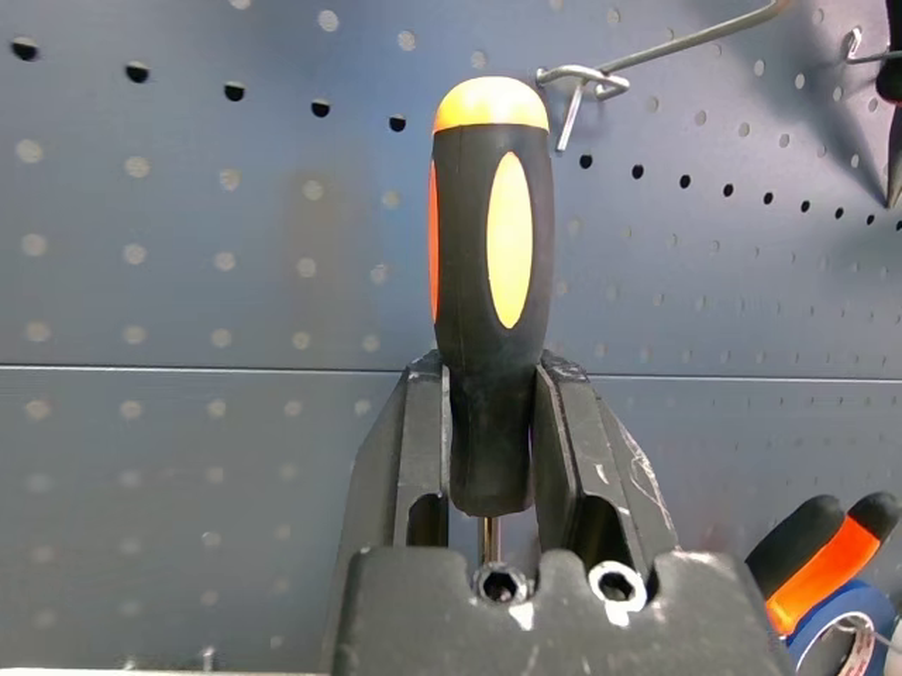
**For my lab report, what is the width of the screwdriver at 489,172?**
24 millimeters

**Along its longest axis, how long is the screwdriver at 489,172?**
89 millimeters

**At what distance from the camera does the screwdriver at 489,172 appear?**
100 millimeters

